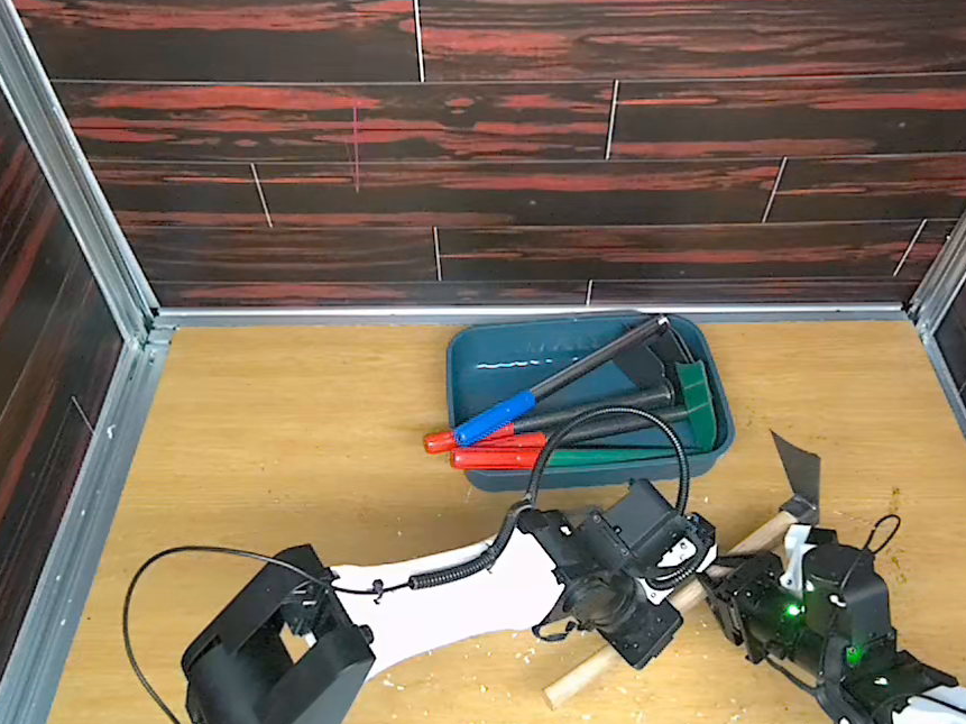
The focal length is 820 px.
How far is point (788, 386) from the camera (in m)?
1.150
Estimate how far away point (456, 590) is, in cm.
54.8
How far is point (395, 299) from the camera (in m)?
1.262
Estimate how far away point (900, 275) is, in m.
1.226
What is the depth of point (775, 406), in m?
1.129
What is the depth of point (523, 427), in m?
1.001
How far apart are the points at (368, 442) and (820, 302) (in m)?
0.742
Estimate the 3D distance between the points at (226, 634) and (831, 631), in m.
0.486
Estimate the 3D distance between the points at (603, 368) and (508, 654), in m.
0.376
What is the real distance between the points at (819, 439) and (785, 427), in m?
0.045
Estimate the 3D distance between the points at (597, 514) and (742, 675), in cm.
34.2
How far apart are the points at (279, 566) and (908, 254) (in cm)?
105.1
